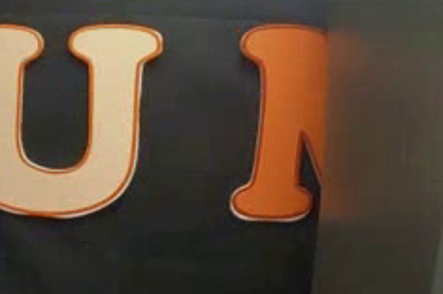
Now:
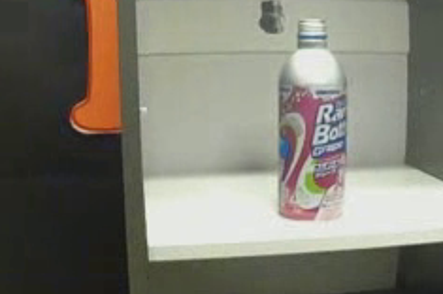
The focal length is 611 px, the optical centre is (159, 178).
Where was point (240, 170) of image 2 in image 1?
hidden
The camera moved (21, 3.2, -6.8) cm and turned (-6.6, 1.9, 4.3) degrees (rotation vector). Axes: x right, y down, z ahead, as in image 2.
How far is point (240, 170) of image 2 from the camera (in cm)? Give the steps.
In image 1: hidden, so can't triangulate
Estimated depth ~ 78.6 cm
